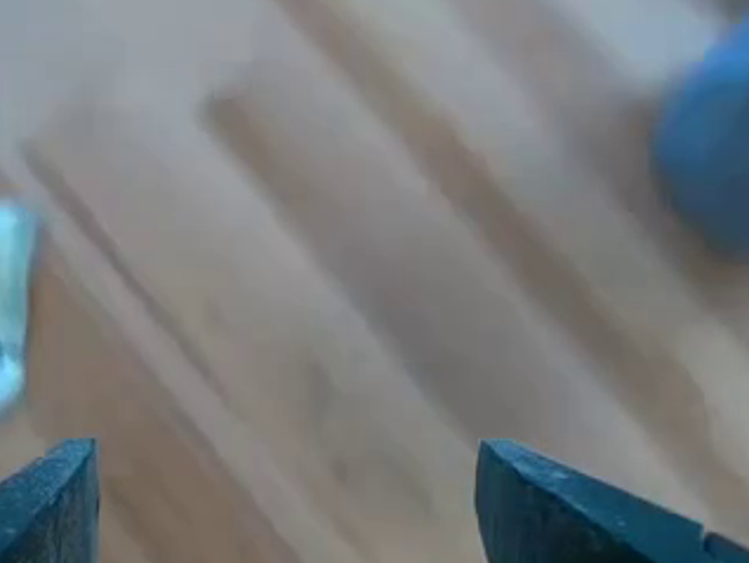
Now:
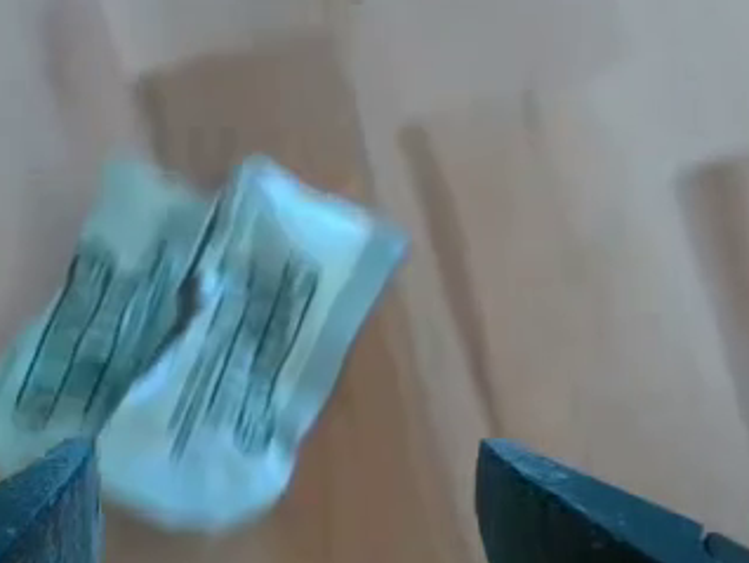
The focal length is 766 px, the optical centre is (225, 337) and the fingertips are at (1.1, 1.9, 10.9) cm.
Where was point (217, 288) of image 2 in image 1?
out of view
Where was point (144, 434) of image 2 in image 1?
out of view
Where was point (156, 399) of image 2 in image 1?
out of view
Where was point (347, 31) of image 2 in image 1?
out of view
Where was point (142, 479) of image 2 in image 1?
out of view
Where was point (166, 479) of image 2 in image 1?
out of view
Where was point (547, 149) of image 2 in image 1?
[109, 124]
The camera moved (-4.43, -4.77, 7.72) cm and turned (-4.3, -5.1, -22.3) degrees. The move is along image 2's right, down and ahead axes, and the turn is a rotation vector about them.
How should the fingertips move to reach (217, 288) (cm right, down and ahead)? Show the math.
Match in image 1: out of view, so can't triangulate
Estimated depth: about 13.1 cm
Right of the camera = (x - centre x) * depth / focal length = (217 - 225) * 13.1 / 766 = -0.1 cm
Down from the camera = (y - centre y) * depth / focal length = (288 - 337) * 13.1 / 766 = -0.8 cm
Offset = (right, down, depth) - fingertips = (-0.1, -0.8, 13.1) - (1.1, 1.9, 10.9) = (-1.2, -2.7, 2.2) cm
Would the fingertips close on that exact spot? no
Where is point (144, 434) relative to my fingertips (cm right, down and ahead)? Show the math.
Match in image 1: out of view, so can't triangulate
Estimated depth: about 12.6 cm
Right of the camera = (x - centre x) * depth / focal length = (144 - 225) * 12.6 / 766 = -1.3 cm
Down from the camera = (y - centre y) * depth / focal length = (434 - 337) * 12.6 / 766 = 1.6 cm
Offset = (right, down, depth) - fingertips = (-1.3, 1.6, 12.6) - (1.1, 1.9, 10.9) = (-2.4, -0.3, 1.7) cm
Would the fingertips close on that exact spot? no
